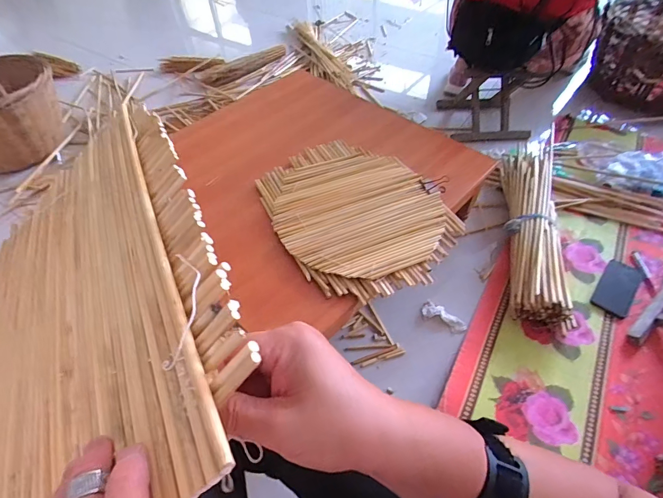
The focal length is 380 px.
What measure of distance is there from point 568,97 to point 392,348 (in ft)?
4.435

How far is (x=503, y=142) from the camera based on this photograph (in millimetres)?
1260

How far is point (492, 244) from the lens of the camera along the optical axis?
999 mm

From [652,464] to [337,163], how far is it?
82.8cm

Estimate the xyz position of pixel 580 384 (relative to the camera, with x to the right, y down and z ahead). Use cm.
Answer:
(51.4, 28.0, 79.3)

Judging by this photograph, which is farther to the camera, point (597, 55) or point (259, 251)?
point (597, 55)

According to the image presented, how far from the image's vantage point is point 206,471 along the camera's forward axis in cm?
16.2

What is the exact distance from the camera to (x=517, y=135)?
4.059 feet

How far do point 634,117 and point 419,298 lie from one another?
1101 millimetres

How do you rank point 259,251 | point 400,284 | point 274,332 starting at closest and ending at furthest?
point 274,332, point 400,284, point 259,251

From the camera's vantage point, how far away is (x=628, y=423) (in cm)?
75.2

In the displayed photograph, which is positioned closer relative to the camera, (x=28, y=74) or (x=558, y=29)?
(x=558, y=29)

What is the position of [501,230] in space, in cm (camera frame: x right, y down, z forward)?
(43.0, -4.6, 97.6)

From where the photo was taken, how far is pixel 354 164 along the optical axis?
855 millimetres

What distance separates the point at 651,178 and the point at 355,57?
1.184 m

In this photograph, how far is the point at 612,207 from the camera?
3.321 feet

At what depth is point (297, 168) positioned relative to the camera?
880 millimetres

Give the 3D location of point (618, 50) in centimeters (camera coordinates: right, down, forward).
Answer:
(91.6, -63.5, 122.9)

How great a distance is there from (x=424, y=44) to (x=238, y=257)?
1.603 m

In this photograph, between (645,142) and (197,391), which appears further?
(645,142)

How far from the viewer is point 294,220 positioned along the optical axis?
0.789 metres

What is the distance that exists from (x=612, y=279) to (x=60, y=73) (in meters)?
2.157

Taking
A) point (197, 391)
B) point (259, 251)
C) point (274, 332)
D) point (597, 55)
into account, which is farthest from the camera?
point (597, 55)
